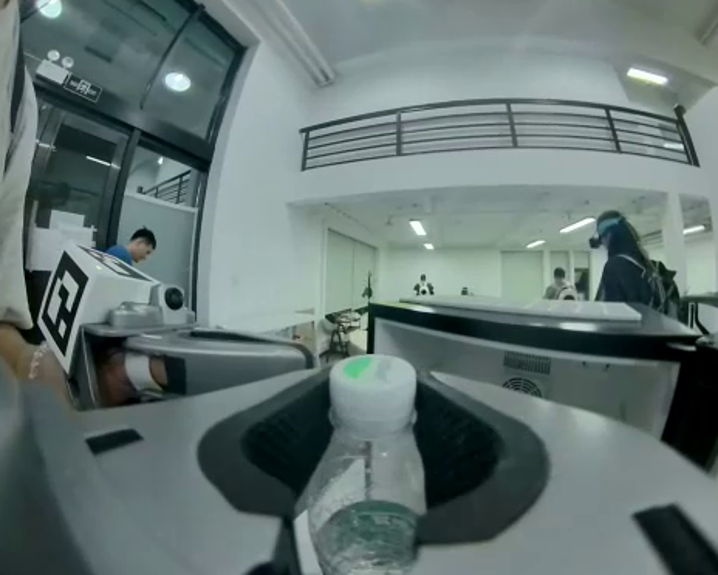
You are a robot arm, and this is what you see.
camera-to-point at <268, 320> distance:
2.64 m
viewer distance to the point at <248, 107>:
2.31 m
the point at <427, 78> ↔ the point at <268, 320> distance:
4.11 m
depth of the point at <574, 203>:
2.72 m
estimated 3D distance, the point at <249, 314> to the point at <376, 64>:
4.42 m
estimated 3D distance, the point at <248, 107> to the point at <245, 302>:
2.48 m
